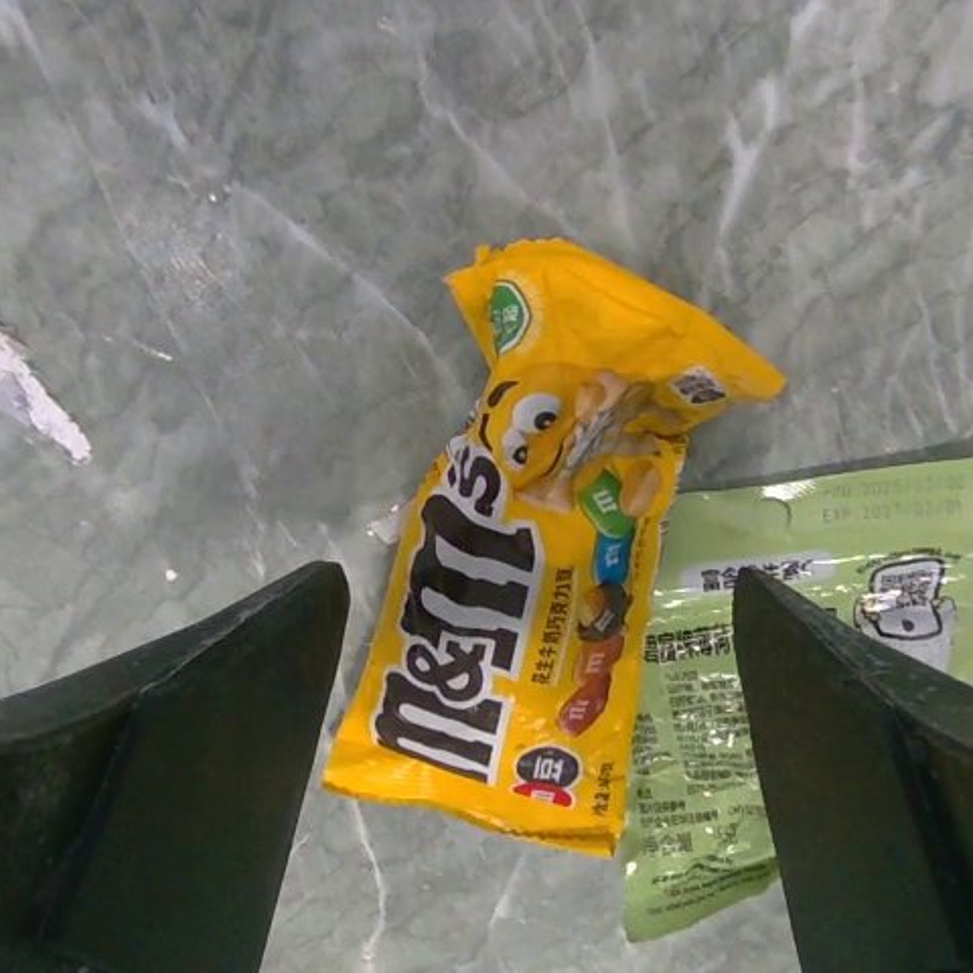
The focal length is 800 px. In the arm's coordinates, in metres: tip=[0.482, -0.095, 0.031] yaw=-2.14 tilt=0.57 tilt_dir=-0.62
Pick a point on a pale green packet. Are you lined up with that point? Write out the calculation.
Pale green packet: pixel (694, 722)
Going straight down, the gripper lands at: (576, 591)
Offset right in the image ≈ 0.026 m
Offset up in the image ≈ -0.038 m
Image right, in the arm's axes = (cos(yaw), sin(yaw)) = (cos(-2.14), sin(-2.14)) = (-0.539, -0.842)
Image up, in the arm's axes = (-sin(yaw), cos(yaw)) = (0.842, -0.539)
Move = offset right × image right + offset up × image up = 0.026 × (-0.539, -0.842) + (-0.038) × (0.842, -0.539) = (-0.046, -0.001) m
New position = tip + move = (0.482, -0.095) + (-0.046, -0.001) = (0.436, -0.096) m
Distance to move = √((-0.046)² + (-0.001)²) = 0.046 m
Lined up (within 0.02 m)? 0.046 ≥ 0.02, so no
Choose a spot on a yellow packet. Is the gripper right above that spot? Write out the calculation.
Yellow packet: pixel (513, 649)
Going straight down, the gripper lands at: (576, 591)
Offset right in the image ≈ -0.011 m
Offset up in the image ≈ -0.006 m
Image right, in the arm's axes = (cos(yaw), sin(yaw)) = (cos(-2.14), sin(-2.14)) = (-0.539, -0.842)
Image up, in the arm's axes = (-sin(yaw), cos(yaw)) = (0.842, -0.539)
Move = offset right × image right + offset up × image up = -0.011 × (-0.539, -0.842) + (-0.006) × (0.842, -0.539) = (0.001, 0.012) m
New position = tip + move = (0.482, -0.095) + (0.001, 0.012) = (0.483, -0.083) m
Distance to move = √(0.001² + 0.012²) = 0.012 m
Lined up (within 0.02 m)? 0.012 < 0.02, so yes
